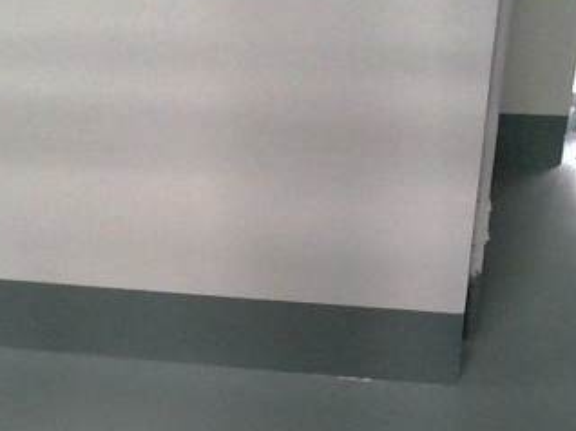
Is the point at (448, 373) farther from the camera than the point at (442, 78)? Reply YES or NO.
YES
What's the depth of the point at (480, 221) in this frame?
89.8 centimeters or so.
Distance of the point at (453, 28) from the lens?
Maybe 76.4 centimeters.
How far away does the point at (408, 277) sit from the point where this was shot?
Around 90.7 centimeters.
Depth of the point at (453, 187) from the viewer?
Close to 84.3 centimeters.
